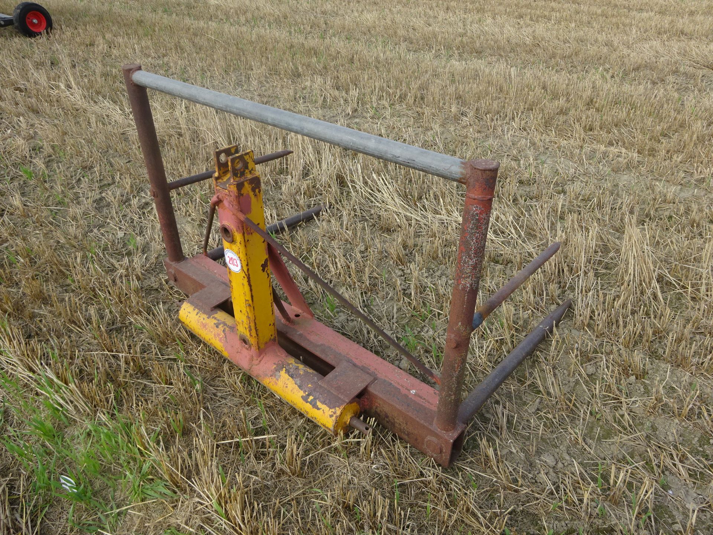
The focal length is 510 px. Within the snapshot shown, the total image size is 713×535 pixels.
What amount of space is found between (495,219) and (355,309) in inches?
78.5

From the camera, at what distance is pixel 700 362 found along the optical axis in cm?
240

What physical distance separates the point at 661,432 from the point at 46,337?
2.89m

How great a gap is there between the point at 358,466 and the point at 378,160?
2.78 meters

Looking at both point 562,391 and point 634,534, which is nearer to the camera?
point 634,534

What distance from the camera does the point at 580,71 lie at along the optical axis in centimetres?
680

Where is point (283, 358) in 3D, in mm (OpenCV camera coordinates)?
(-315, 390, 2186)

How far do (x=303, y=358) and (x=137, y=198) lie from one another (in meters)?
2.25

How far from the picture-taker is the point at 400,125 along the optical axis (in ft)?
16.3

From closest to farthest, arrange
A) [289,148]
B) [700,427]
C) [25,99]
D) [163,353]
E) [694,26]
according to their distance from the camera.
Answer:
[700,427] → [163,353] → [289,148] → [25,99] → [694,26]

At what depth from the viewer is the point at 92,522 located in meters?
1.79

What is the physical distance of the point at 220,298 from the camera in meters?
2.51

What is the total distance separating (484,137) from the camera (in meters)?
4.81

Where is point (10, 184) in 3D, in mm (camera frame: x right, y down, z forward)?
(-2675, -645, 3934)

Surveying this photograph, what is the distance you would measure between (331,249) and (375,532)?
6.09 feet

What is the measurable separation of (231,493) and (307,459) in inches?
12.5

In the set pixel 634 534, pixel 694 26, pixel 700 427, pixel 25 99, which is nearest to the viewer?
pixel 634 534

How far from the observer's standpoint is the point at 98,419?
7.00ft

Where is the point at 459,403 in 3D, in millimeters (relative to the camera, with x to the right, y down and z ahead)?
(361, 479, 1790)

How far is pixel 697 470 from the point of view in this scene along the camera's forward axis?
77.1 inches

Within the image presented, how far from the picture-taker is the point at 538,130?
4844mm

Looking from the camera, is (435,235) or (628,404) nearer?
(628,404)
